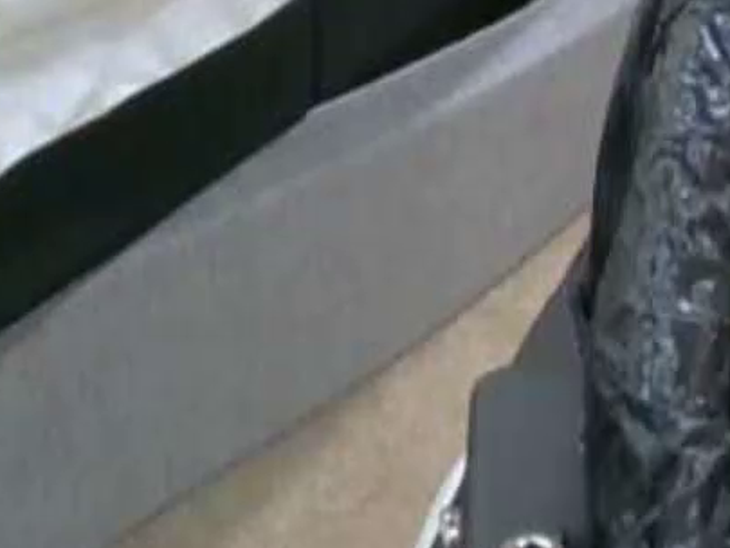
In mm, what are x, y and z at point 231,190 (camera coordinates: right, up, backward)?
(-78, 38, -565)

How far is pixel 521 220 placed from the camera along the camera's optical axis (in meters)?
0.787

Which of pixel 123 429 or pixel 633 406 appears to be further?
pixel 123 429

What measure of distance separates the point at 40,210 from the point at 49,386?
0.099 meters

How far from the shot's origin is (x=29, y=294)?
489mm

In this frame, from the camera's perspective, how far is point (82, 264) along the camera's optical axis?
0.507m

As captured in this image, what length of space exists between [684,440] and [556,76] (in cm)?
67.2

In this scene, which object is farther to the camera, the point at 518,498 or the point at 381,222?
the point at 381,222

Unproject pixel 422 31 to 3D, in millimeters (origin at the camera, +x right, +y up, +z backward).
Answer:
(45, 132, -653)

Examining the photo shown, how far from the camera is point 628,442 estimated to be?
0.315 feet

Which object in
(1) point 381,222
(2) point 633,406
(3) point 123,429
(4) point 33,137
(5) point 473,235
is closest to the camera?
(2) point 633,406

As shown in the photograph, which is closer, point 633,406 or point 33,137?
point 633,406

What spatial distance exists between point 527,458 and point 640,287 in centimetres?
2.2

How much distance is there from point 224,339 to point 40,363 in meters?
0.121

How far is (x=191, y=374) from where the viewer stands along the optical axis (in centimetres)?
60.2

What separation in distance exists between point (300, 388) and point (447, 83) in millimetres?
204

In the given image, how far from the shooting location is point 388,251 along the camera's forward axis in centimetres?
67.9

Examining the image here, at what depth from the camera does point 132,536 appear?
632 millimetres

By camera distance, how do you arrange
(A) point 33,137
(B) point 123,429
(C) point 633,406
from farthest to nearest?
(B) point 123,429 > (A) point 33,137 > (C) point 633,406

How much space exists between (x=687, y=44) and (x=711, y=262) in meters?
0.024

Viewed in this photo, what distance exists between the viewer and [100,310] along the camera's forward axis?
20.98 inches

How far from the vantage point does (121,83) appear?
0.423m

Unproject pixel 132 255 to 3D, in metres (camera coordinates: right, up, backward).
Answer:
(-0.128, 0.007, -0.531)
